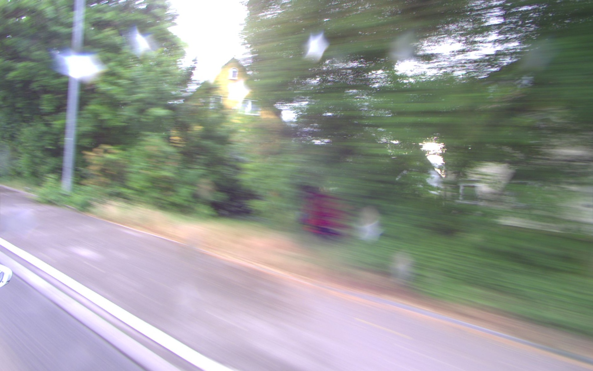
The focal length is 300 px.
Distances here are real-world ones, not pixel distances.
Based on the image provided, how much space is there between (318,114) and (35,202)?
9535 millimetres

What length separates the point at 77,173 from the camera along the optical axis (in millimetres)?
11462

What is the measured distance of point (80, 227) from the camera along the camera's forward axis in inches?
264

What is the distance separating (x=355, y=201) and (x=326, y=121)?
4.89 feet

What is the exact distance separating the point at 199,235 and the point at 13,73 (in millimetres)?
8892

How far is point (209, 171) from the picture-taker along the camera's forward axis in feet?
37.0

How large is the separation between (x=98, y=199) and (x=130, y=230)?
2.44 metres

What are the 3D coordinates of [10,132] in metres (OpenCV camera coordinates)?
(-11.44, -2.35, 12.15)

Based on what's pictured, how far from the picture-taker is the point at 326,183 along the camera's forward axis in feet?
17.7

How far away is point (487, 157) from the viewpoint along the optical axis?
4608 mm

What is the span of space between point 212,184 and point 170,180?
1558 mm

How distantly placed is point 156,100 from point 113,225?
6.90 meters

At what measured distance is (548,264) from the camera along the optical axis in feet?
12.4

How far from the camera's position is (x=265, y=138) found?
5.52 metres

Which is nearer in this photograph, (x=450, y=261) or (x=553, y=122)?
(x=553, y=122)

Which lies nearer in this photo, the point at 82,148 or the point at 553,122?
the point at 553,122

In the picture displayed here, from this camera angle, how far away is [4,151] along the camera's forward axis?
1243 centimetres

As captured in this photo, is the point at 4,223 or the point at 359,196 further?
the point at 4,223

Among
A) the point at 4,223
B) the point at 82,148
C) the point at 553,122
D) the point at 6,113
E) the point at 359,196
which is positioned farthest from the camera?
the point at 6,113

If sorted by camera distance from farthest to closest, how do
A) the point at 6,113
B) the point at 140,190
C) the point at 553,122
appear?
the point at 6,113
the point at 140,190
the point at 553,122

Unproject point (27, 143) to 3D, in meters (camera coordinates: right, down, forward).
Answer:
(-10.10, -1.79, 11.36)

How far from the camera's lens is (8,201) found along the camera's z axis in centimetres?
905

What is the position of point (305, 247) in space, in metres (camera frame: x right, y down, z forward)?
(0.18, 1.19, 7.04)
